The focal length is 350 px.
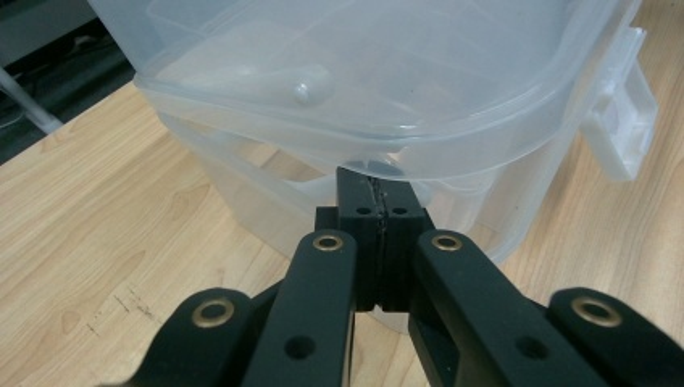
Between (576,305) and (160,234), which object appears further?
(160,234)

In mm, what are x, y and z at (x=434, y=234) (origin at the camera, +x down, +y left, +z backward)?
(9, -21, -79)

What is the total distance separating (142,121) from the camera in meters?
0.330

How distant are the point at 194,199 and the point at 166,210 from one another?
0.022 m

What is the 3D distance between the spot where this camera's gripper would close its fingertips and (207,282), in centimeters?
16.3

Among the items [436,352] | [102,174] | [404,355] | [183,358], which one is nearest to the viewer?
[183,358]

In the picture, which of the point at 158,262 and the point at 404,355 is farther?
the point at 158,262

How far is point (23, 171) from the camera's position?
0.996 ft

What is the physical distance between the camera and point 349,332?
5.5 centimetres

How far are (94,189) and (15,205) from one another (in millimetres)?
63

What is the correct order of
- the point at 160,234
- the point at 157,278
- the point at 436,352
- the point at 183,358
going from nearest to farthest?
1. the point at 183,358
2. the point at 436,352
3. the point at 157,278
4. the point at 160,234

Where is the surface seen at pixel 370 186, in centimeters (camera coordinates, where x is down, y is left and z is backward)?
(-0.2, -0.8, -10.4)

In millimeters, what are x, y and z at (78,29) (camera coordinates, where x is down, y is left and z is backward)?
(-774, 1245, -1638)

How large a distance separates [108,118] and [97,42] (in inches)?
71.25

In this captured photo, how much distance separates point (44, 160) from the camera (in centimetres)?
30.9

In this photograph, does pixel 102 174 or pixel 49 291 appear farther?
pixel 102 174

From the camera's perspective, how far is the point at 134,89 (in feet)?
1.186

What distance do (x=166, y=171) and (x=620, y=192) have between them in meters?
0.345

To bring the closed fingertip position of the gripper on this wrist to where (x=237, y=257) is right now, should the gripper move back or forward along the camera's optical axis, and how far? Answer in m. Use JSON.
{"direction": "forward", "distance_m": 0.127}

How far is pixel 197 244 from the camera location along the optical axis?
24.7cm

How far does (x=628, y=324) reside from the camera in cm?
5.5

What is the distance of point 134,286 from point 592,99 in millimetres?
286

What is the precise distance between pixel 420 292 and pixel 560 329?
2.9 centimetres

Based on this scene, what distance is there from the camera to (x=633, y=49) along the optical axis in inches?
7.24

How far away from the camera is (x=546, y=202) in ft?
0.802

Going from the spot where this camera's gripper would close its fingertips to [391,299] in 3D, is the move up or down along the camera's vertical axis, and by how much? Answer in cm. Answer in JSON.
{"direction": "down", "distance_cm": 2.5}

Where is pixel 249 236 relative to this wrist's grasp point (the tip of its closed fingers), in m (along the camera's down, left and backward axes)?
(0.028, 0.076, -0.136)
